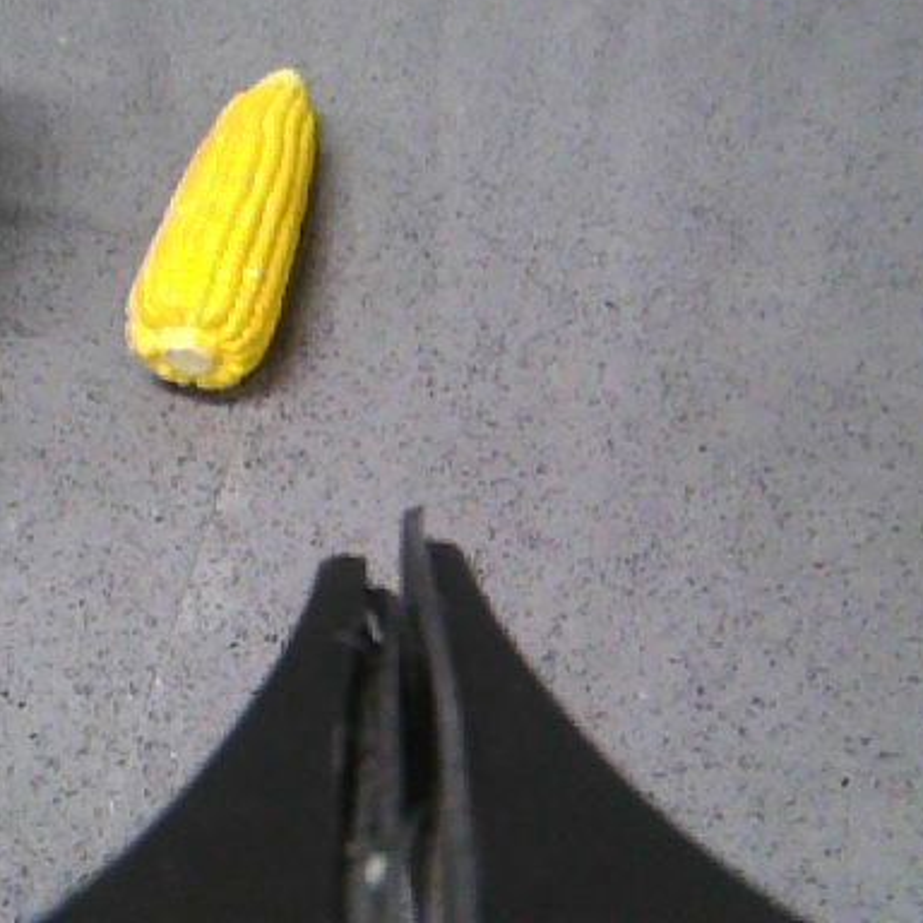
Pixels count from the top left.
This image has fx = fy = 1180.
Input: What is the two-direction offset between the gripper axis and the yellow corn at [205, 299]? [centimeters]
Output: Go 6.0 centimetres left and 6.0 centimetres down.
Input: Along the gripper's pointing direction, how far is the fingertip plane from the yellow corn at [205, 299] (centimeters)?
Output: About 26.8 centimetres, forward only.
